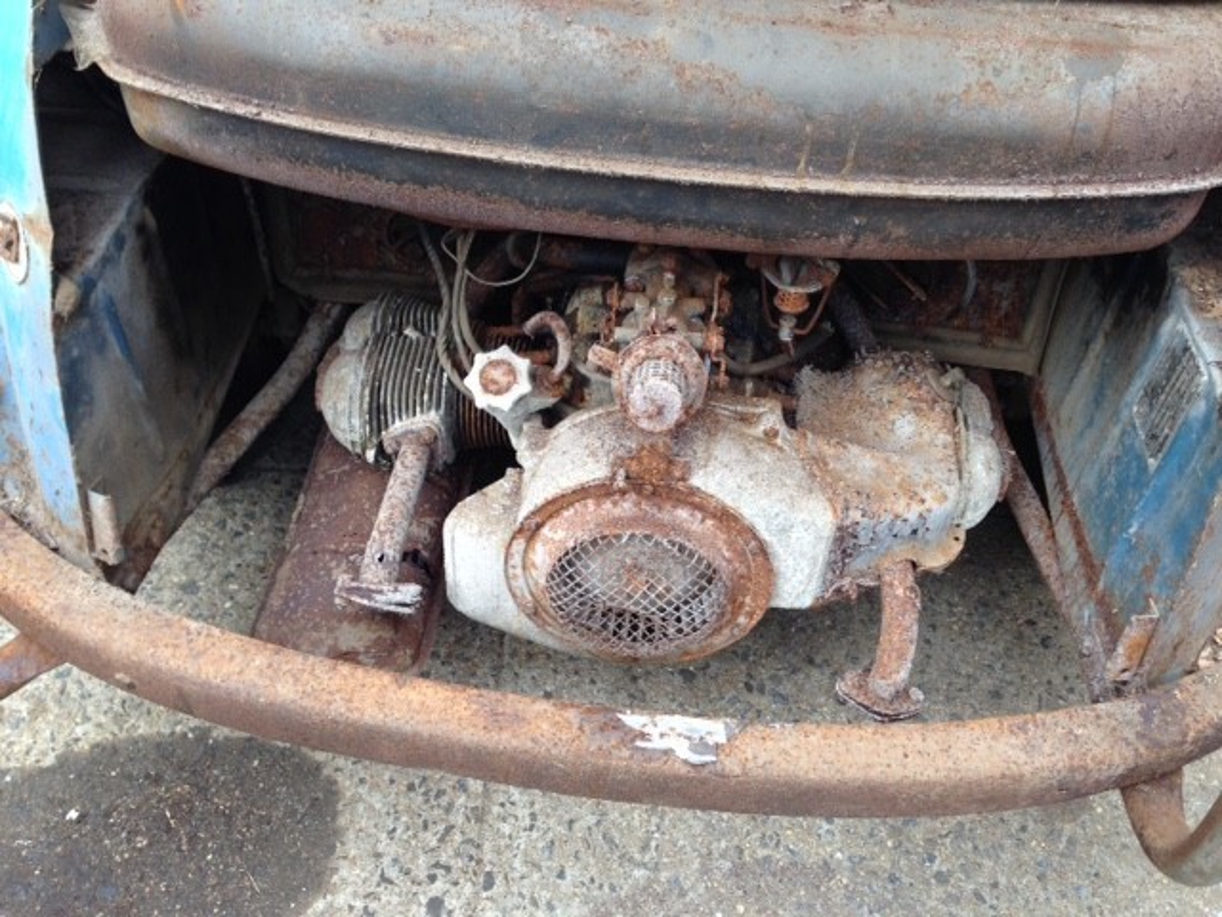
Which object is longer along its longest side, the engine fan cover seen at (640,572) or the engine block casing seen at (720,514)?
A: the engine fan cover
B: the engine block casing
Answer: B
